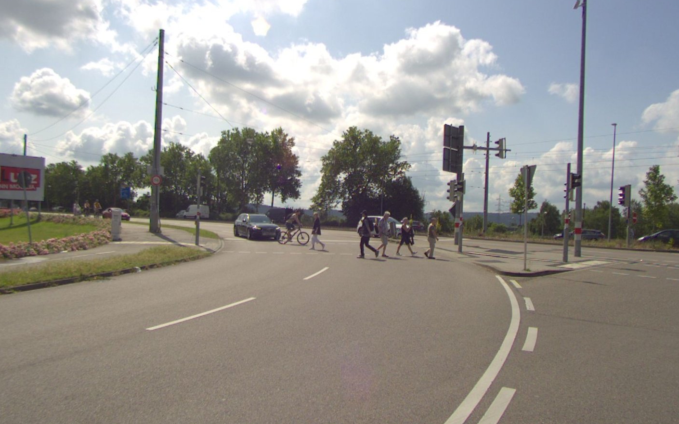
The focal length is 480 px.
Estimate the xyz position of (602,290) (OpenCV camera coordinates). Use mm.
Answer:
(5688, 1668, 11024)

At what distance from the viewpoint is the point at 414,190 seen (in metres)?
66.4

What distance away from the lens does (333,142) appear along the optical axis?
72.8 meters

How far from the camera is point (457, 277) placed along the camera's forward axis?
12.5 meters

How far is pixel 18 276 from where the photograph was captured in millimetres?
9532

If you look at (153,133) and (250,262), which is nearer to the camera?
(250,262)

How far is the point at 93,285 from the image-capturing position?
31.9ft

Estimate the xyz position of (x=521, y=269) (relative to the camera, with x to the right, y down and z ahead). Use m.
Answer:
(5.11, 1.57, 14.08)

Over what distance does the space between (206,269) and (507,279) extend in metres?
7.91

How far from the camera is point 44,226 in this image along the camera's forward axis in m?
35.9

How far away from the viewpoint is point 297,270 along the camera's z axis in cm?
1322

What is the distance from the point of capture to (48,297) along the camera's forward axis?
8.29 m

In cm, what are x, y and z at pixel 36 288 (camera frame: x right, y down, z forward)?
(-623, 150, 923)

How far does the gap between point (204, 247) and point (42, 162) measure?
35.1 metres

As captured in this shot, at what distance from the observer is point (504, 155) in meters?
29.7

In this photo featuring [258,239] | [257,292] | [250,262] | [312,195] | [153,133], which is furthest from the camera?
[312,195]

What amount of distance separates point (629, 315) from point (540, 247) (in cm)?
1834

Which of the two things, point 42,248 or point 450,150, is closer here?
point 42,248

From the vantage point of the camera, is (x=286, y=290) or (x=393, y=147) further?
(x=393, y=147)

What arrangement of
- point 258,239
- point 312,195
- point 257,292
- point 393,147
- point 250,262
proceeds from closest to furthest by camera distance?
1. point 257,292
2. point 250,262
3. point 258,239
4. point 393,147
5. point 312,195

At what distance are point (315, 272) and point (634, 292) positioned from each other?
727 centimetres

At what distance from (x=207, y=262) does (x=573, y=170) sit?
1532cm

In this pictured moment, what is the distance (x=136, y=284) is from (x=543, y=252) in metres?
17.7
